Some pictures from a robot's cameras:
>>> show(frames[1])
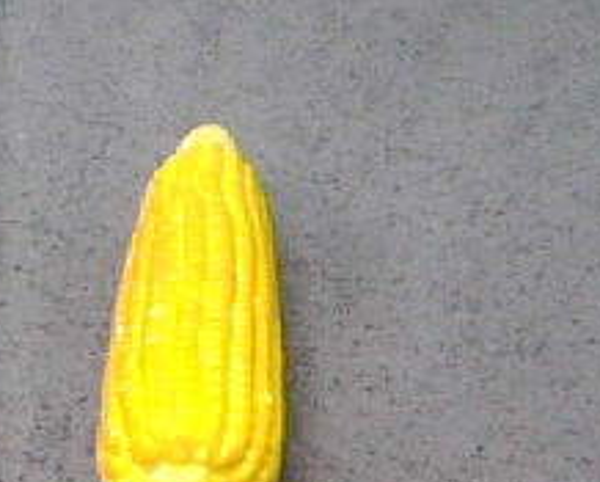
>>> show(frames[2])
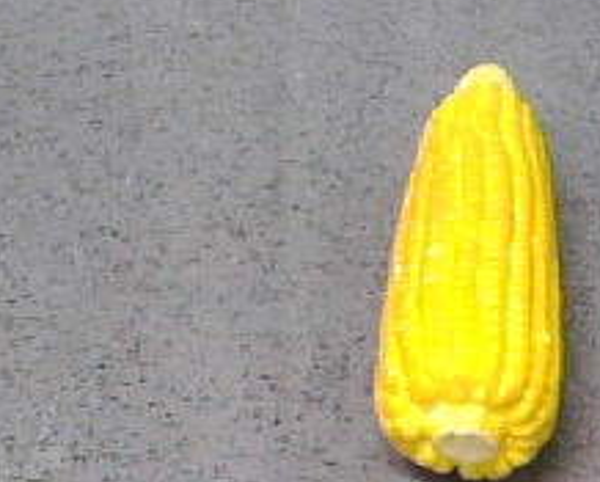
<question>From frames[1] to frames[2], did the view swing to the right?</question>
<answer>no</answer>
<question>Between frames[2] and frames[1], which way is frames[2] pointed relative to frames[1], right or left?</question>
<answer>left</answer>
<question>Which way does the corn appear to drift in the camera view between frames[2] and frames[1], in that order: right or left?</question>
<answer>left</answer>
